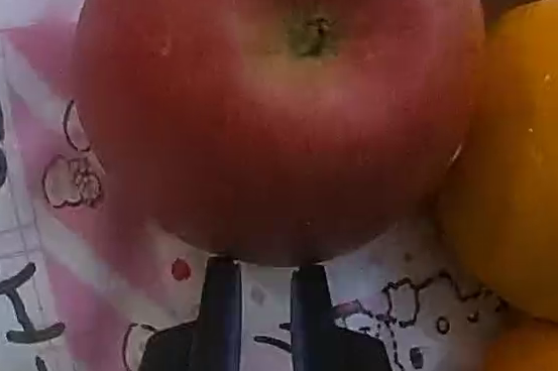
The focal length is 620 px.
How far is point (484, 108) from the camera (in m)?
0.124
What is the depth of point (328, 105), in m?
0.092
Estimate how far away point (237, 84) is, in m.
0.091
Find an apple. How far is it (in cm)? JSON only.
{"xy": [276, 46], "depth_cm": 9.3}
